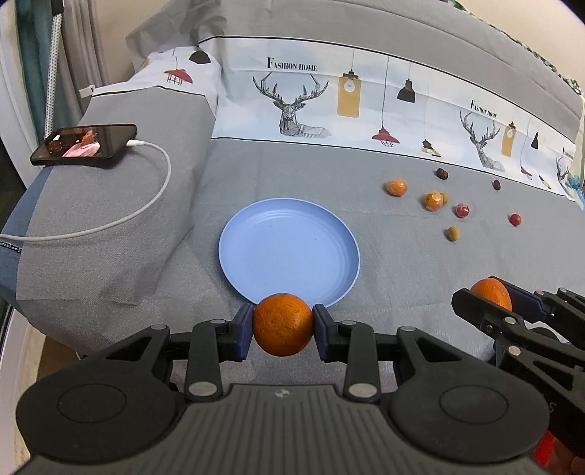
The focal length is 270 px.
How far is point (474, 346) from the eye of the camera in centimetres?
32.2

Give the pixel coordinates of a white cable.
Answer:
(147,205)

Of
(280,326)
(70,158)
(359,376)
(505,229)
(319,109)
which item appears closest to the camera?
(359,376)

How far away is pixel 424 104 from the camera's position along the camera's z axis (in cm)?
62.3

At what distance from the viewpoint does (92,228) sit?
0.22 metres

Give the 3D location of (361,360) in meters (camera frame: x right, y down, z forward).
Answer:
(0.023, 0.035, 0.074)

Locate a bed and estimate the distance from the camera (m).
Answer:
(402, 256), 0.417 m

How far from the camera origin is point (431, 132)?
658 mm

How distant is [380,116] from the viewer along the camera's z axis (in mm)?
646

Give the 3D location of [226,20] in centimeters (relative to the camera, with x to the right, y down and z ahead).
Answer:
(-13.9, -53.4, 47.5)

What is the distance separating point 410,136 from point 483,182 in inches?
9.71

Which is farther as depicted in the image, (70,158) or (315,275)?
(315,275)

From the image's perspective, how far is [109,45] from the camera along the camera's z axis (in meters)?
0.61

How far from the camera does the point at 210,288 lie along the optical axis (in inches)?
13.09

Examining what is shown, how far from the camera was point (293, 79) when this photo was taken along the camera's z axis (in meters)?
0.60

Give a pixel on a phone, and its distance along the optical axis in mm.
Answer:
(84, 145), 256 mm

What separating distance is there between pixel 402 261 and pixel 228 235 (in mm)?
275

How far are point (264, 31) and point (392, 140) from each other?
430 millimetres

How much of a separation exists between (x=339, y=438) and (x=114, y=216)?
27.2 cm

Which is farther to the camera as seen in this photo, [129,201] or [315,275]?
[315,275]

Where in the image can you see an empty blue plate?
[289, 249]
